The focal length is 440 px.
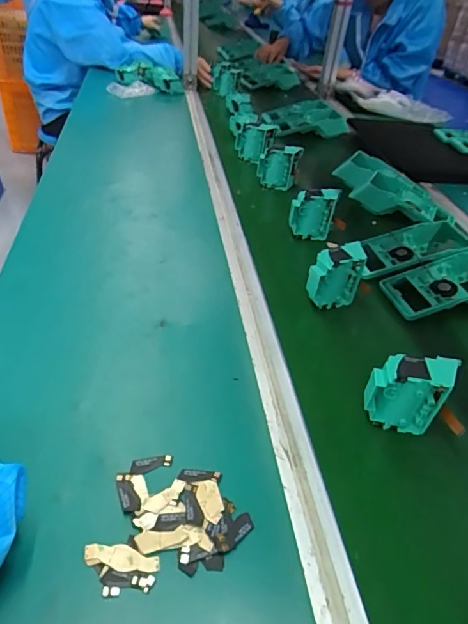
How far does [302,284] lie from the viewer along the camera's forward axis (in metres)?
0.587

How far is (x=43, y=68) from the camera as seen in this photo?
1.535m

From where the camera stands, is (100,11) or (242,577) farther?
(100,11)

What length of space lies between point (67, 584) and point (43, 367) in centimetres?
21.5

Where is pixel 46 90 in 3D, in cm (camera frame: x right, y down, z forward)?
(-67.0, -79.1, 157.1)

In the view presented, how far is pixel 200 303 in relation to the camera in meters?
0.555

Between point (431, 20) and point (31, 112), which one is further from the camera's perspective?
point (31, 112)

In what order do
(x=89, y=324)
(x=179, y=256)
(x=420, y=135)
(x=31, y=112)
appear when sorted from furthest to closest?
(x=31, y=112)
(x=420, y=135)
(x=179, y=256)
(x=89, y=324)

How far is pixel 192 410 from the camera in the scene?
43.2 centimetres

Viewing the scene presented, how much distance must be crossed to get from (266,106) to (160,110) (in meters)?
0.351

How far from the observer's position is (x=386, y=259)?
65.6 cm

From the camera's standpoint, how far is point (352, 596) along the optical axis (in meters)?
0.315

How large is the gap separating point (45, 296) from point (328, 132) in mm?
905

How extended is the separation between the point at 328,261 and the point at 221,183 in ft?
1.263

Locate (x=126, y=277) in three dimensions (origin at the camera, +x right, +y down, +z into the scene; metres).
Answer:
(-0.140, -0.045, 0.576)

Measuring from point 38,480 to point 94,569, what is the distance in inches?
3.46

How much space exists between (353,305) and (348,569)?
0.329 meters

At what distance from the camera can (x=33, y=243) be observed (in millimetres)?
616

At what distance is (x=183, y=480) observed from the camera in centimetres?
36.9

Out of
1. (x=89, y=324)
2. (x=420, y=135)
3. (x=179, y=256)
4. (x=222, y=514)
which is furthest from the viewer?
(x=420, y=135)

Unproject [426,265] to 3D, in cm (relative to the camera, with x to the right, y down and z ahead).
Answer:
(27.7, -6.7, 63.4)

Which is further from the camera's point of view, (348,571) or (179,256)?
(179,256)

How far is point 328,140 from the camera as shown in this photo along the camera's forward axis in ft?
3.694
